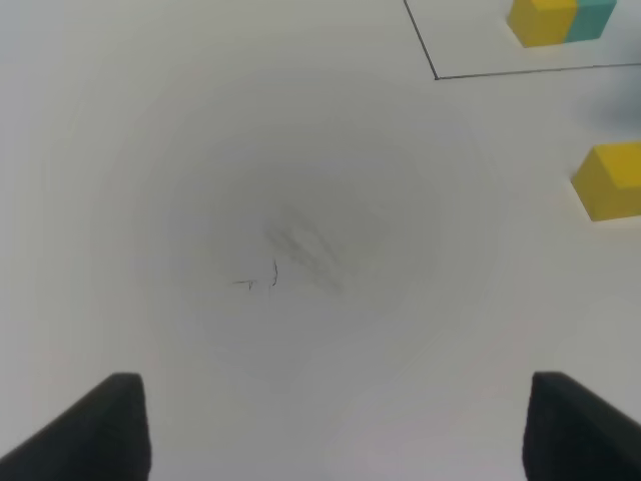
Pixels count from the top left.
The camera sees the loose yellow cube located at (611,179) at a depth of 42 cm.
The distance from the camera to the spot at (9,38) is 52 cm.
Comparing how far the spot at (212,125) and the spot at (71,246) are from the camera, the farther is the spot at (212,125).
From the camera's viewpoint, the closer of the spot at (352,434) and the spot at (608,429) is the spot at (608,429).
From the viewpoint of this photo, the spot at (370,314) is 39 cm away.
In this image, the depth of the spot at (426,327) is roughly 38 cm.
